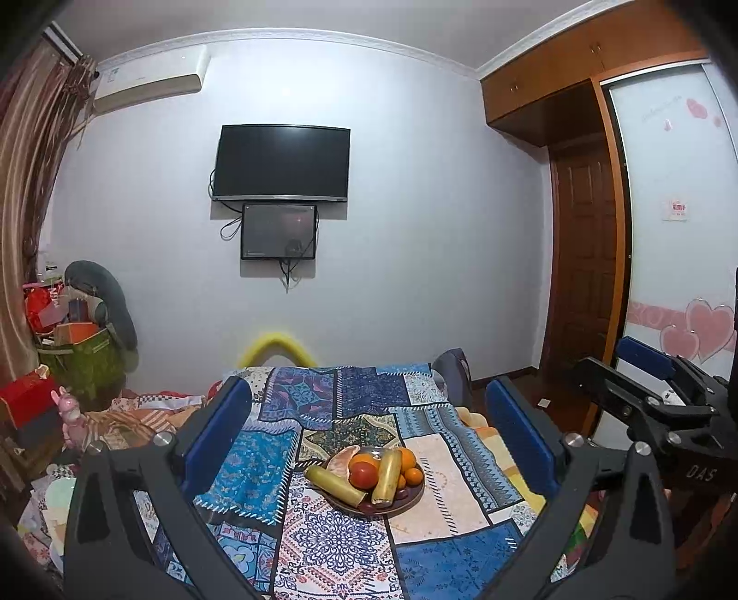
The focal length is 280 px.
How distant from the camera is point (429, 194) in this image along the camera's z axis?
1673 millimetres

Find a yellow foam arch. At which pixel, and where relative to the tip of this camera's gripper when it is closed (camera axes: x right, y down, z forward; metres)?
(276, 349), offset (-0.517, 0.251, 1.373)

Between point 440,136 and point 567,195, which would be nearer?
point 440,136

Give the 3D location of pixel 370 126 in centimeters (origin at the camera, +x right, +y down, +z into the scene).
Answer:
(0.4, -103.5, 149.8)

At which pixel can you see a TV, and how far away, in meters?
[281,164], 1.323 meters

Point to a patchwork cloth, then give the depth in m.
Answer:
(323,531), 0.328 m

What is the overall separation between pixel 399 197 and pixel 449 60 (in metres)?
1.244

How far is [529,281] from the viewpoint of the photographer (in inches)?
80.88

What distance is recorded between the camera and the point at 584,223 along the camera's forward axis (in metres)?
1.652

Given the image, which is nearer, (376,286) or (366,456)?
(366,456)

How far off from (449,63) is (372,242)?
1556 millimetres

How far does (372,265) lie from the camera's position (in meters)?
1.630

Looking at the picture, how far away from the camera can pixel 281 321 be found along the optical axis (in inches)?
59.70

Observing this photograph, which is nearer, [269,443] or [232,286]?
[269,443]

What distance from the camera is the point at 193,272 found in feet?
4.353

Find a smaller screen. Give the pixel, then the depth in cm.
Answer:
[279, 232], 137.1 cm

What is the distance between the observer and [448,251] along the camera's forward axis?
1.769 metres

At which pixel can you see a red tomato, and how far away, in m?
[363, 474], 0.391 m

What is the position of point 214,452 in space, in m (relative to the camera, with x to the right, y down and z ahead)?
(-0.056, 0.056, 0.080)

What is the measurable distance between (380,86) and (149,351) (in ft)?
7.156

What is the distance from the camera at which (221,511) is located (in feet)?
1.052

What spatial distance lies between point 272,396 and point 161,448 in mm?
691
